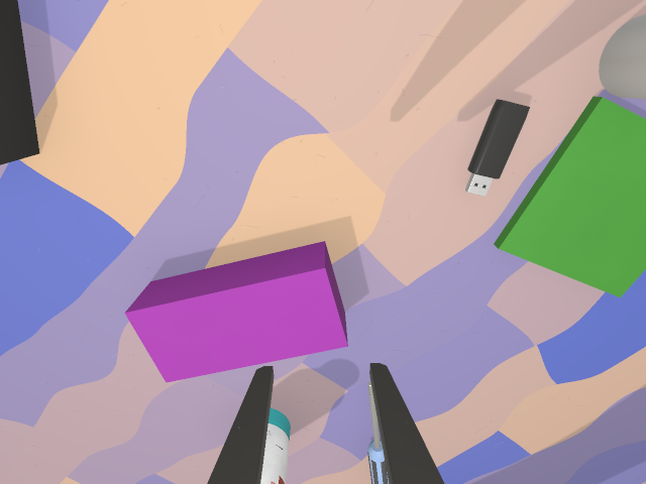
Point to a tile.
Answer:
[588, 203]

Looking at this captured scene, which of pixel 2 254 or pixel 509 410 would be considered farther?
pixel 509 410

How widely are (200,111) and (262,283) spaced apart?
106 millimetres

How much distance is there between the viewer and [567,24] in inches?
7.49

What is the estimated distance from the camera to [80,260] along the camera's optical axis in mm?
250

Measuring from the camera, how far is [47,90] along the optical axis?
204 millimetres

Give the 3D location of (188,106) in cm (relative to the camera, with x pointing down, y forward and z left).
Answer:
(-7.8, 20.8, 7.7)

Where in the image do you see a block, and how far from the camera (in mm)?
(241, 314), 224 mm

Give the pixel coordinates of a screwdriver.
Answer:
(375,448)

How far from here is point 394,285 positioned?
0.258m

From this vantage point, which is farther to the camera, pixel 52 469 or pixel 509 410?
pixel 52 469

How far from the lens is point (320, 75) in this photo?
20.1 cm

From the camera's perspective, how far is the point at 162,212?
0.235m

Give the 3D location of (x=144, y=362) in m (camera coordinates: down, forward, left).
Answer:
(0.096, 0.289, 0.142)

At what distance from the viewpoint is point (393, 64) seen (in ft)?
0.651

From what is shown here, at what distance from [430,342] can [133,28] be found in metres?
0.278

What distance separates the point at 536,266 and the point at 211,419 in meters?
0.289

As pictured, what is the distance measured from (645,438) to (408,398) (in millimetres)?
222

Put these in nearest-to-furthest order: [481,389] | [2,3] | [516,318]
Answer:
[2,3]
[516,318]
[481,389]

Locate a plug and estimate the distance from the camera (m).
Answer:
(496, 144), 0.206 m

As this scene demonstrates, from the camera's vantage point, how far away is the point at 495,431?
32.2 cm
